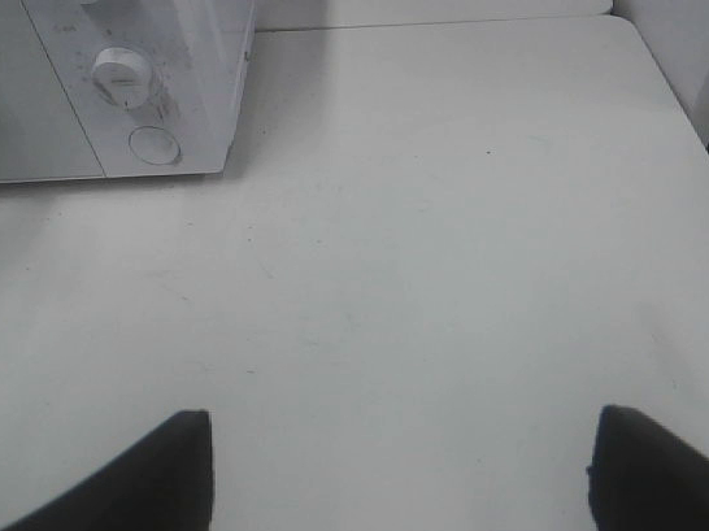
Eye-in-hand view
Question: Quick one: depth of the round button at (152,146)?
Answer: 49.1 centimetres

Question: How wide do my fingers need to spread to hold the round button at (152,146)?
Answer: 3.5 centimetres

Question: Give me the range from the camera to the microwave.
Answer: 43.3 centimetres

